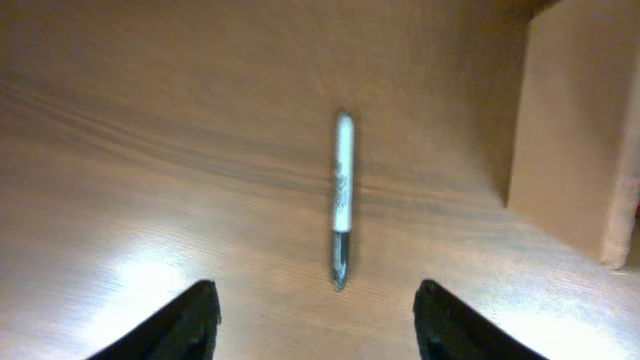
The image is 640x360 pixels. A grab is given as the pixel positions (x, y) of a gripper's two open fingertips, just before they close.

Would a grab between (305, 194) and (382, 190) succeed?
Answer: Yes

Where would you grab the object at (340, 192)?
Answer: [[320, 203], [365, 206]]

